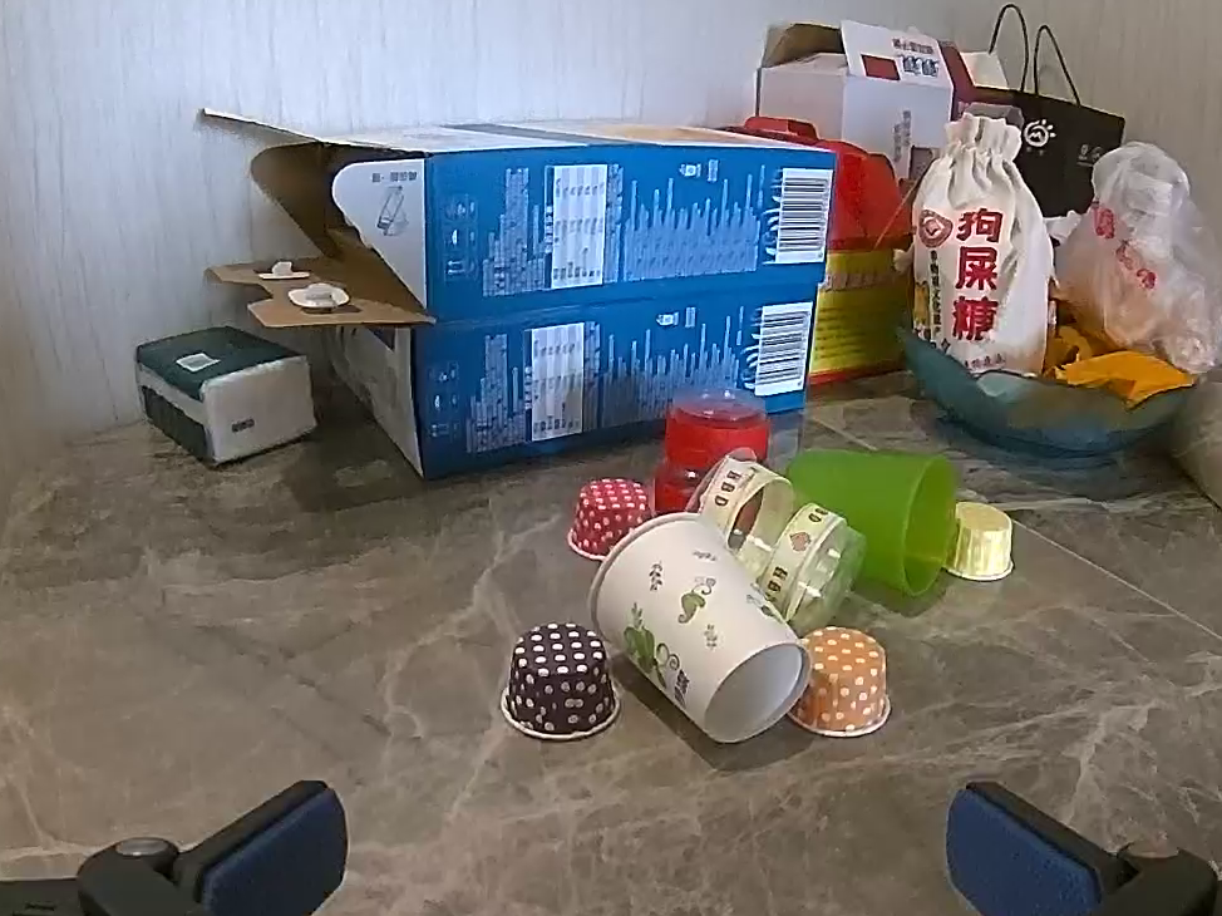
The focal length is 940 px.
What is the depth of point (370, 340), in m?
0.59
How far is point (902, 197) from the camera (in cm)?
73.3
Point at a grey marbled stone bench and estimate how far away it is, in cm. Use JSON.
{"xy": [270, 640], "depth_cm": 42.4}
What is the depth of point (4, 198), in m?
0.54
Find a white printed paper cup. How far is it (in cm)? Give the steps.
Position in the image: (703, 628)
Edges: (624, 537), (765, 728)
Size in pixels = √((765 - 624)² + (728 - 537)²) = 237 px
Physical size ≈ 9.8 cm
Distance from the camera = focal length · physical size / size in pixels = 940 · 9.8 / 237 = 38.9 cm
